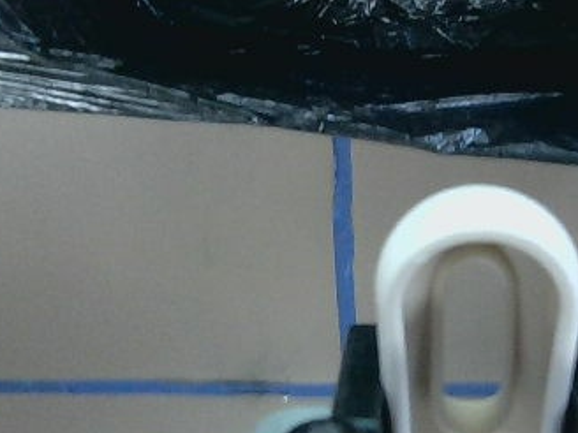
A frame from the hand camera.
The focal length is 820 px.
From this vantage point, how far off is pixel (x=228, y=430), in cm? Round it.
Roughly 52 centimetres from the viewpoint.

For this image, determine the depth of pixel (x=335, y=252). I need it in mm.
Roughly 464 millimetres.

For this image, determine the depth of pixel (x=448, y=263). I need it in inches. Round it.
I'd say 5 inches.

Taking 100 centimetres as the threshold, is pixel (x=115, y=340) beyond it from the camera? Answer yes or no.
no

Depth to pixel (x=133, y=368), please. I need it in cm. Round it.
Close to 52 centimetres.

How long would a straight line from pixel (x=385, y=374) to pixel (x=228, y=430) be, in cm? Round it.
About 41 centimetres, straight-line.

